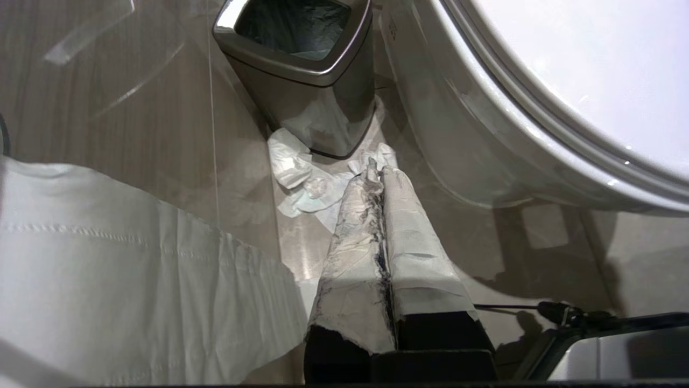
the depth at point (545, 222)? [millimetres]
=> The depth is 683 mm.
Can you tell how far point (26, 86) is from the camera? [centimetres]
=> It's roughly 20.5 cm from the lens.
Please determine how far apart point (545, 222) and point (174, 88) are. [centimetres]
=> approx 67.5 cm
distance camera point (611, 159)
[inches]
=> I'd estimate 10.2 in.
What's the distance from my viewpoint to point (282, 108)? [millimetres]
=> I'd say 636 mm.
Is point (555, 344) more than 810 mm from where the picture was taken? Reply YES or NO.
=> NO
